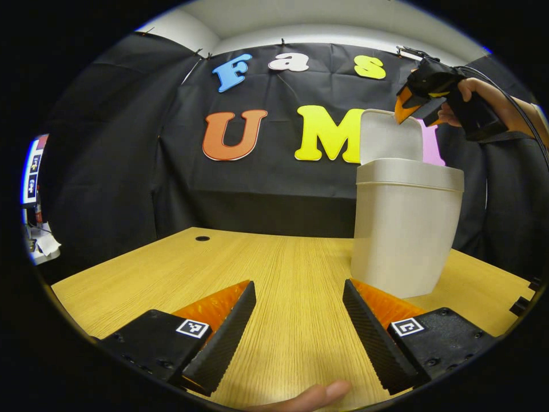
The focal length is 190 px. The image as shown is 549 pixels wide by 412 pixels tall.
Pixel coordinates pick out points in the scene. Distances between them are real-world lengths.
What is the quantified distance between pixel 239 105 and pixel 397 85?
0.84 m

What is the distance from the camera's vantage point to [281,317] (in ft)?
0.76

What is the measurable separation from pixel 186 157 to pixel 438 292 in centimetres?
100.0

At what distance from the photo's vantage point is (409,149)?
14.10 inches

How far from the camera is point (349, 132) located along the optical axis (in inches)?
26.24

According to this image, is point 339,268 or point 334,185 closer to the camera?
point 339,268

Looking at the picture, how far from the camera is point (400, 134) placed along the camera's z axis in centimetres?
35.6

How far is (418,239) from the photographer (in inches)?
8.63

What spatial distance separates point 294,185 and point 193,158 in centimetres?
46.9

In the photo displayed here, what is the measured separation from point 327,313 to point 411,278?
0.537 feet

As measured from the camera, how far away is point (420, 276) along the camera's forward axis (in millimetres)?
224

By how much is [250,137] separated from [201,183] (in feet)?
0.99

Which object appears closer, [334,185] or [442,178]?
[442,178]

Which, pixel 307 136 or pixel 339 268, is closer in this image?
pixel 339 268

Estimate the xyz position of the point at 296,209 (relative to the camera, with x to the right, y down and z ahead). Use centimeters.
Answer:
(8.3, 1.6, 68.8)

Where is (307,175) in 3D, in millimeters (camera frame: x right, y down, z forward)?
(125, -132, 687)

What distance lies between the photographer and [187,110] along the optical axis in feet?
2.38

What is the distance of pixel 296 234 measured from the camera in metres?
0.70

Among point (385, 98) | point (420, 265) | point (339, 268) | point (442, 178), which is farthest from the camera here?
point (385, 98)

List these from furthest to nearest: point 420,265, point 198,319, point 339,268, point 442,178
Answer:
point 339,268 > point 420,265 > point 442,178 > point 198,319

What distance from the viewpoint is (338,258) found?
0.46 metres

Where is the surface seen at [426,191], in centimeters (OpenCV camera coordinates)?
(22.8, -2.6, 20.5)

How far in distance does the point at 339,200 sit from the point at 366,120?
37.2cm
